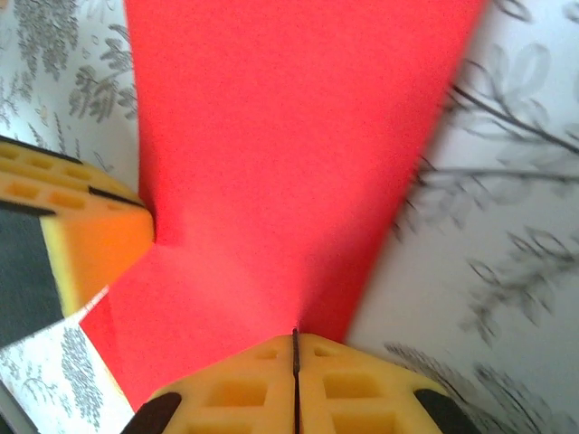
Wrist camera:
farthest of the point at (450,35) and the point at (202,99): The point at (202,99).
depth to the point at (403,397): 2.4 inches.
the paper at (289,145) distance to camera: 3.4 inches.
camera range to the point at (384,347): 3.1 inches.
